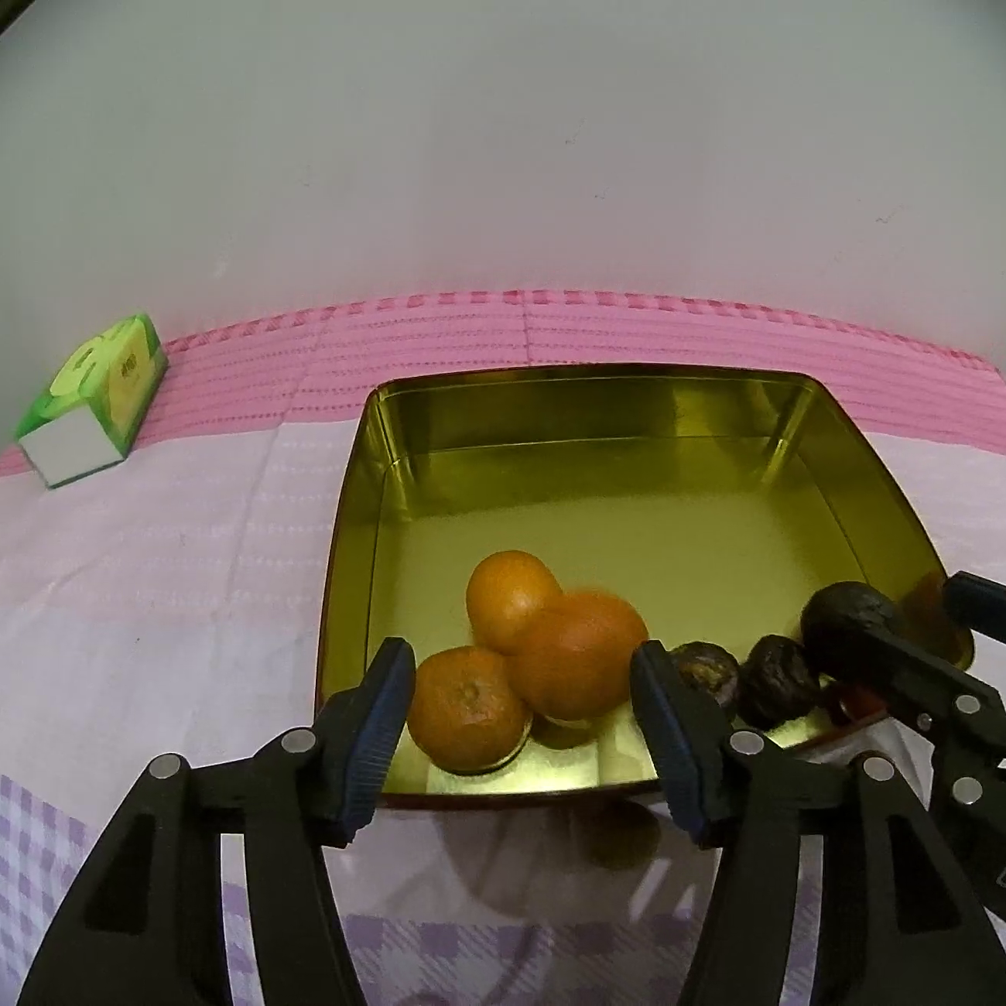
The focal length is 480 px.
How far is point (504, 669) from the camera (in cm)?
14.5
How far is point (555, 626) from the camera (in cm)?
13.8
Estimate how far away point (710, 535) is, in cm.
21.2
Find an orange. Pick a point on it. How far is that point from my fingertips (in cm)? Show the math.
Where the fingertips would meet: pixel (516, 648), depth ≈ 13.1 cm
Orange: pixel (511, 585), depth ≈ 16.1 cm
Ahead = object depth - fingertip depth = 16.1 - 13.1 = 3.0 cm
Right of the fingertips ≈ -0.2 cm
Down from the fingertips ≈ -1.4 cm
Total distance = √(ahead² + right² + down²) = √(3.0² + (-0.2)² + (-1.4)²) = 3.3 cm
